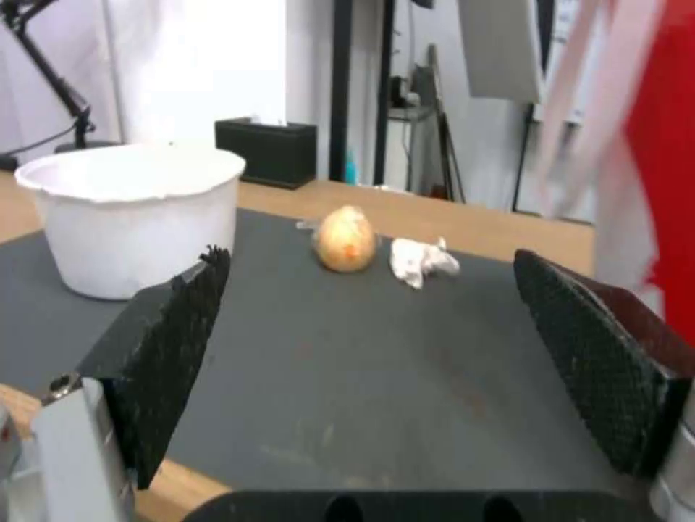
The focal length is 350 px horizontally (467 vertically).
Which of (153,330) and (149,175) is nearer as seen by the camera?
(153,330)

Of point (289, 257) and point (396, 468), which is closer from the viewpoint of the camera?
point (396, 468)

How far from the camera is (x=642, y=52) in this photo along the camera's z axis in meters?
0.16

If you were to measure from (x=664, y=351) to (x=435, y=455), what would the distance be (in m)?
0.19

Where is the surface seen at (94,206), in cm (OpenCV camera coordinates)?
(-22.7, -3.4, 31.3)

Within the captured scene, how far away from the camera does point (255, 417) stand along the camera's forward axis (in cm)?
25.9

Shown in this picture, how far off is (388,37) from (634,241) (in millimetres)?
1291

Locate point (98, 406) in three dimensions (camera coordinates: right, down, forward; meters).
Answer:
(-0.049, 0.022, 0.068)

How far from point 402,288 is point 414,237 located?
17.2cm

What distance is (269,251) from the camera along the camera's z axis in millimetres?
481

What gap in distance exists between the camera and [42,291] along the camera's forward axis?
360mm

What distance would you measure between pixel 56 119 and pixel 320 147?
2.354 ft

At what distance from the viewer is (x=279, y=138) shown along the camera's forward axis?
2.464 feet

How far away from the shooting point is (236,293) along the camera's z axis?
380 millimetres

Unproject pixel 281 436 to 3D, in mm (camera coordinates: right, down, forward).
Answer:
(-47, 95, 248)

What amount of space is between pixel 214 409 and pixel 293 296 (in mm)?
143

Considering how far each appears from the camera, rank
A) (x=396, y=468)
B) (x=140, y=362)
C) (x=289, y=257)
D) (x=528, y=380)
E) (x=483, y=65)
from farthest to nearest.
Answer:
(x=483, y=65), (x=289, y=257), (x=528, y=380), (x=396, y=468), (x=140, y=362)

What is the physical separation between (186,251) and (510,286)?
15.32 inches

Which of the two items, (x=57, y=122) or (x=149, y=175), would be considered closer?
(x=149, y=175)

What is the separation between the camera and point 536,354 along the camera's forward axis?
1.118ft

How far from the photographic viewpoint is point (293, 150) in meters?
0.75

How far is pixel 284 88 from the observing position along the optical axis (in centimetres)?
83.3

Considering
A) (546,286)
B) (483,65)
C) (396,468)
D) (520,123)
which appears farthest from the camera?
(520,123)
